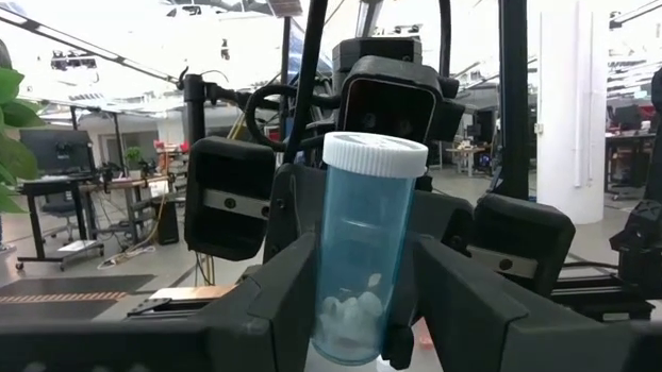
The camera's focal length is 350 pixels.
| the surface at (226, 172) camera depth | 17.8cm |
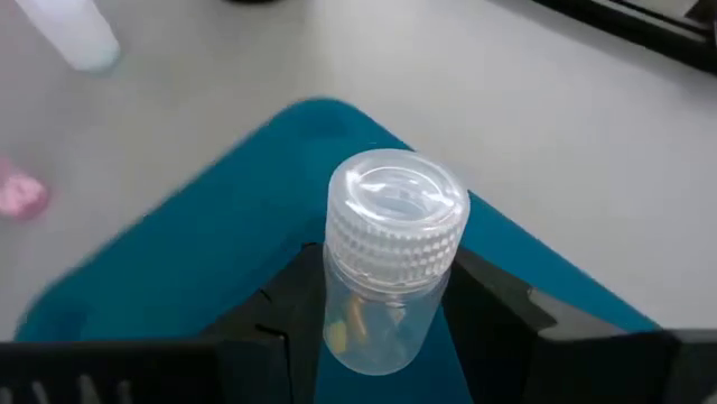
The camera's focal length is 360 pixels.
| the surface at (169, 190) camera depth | 20.4cm |
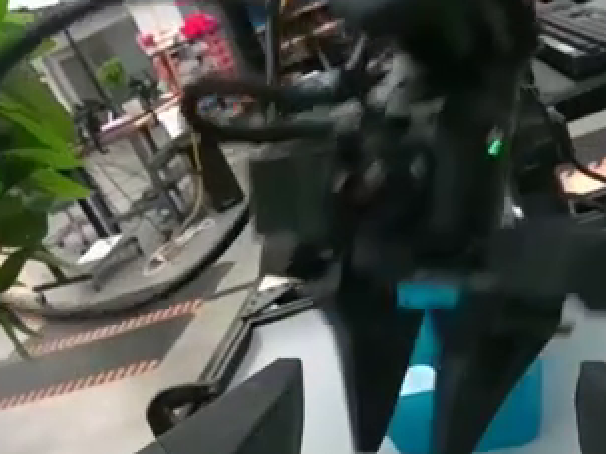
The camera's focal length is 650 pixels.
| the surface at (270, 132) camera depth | 23.4cm |
